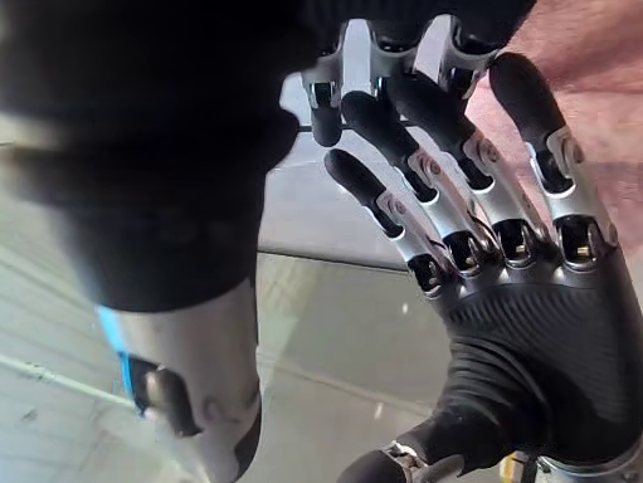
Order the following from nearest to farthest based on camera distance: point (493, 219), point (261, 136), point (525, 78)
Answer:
point (261, 136)
point (525, 78)
point (493, 219)

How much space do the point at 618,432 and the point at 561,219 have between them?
0.10 meters

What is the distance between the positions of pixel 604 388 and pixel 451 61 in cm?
14.9

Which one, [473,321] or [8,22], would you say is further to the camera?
[473,321]

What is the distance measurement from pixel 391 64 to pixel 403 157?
4.1 centimetres

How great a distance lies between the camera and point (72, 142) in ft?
0.16

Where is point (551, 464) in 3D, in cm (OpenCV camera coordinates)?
(11.8, 11.5, 19.5)

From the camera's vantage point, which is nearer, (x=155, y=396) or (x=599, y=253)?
(x=155, y=396)

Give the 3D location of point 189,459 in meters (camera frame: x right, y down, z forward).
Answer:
(-0.026, 0.044, 0.077)

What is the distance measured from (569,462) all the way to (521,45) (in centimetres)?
21.2

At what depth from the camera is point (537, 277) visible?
6.26 inches

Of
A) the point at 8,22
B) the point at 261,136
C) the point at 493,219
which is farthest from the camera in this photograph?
the point at 493,219

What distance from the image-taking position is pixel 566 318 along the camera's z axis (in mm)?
157

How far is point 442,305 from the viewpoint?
19.1cm

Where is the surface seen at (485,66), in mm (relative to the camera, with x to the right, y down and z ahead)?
(59, -63, 135)

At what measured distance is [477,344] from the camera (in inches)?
7.21

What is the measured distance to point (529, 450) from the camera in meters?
0.18

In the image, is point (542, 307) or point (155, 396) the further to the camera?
point (542, 307)

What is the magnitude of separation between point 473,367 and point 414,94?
128mm

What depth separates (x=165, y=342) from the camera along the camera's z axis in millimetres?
64

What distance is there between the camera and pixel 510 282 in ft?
0.55

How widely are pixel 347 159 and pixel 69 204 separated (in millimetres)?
130

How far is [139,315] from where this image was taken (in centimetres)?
6.1
